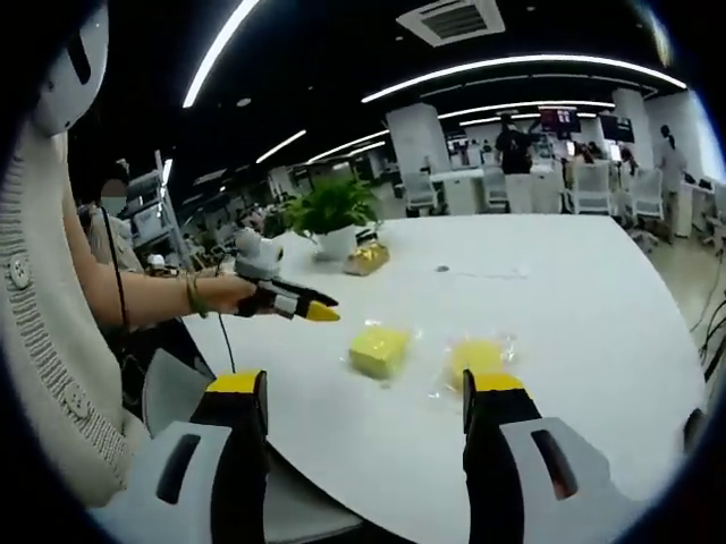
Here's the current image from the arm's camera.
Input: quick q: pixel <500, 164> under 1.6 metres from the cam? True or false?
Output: False
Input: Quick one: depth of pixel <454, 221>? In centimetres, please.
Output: 108.0 centimetres
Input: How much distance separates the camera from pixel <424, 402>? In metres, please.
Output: 0.301 metres
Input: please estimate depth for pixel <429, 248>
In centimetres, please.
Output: 83.9 centimetres
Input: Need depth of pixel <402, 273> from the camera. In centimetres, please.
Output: 71.5 centimetres
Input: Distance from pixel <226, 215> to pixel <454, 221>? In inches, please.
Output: 209.0 inches
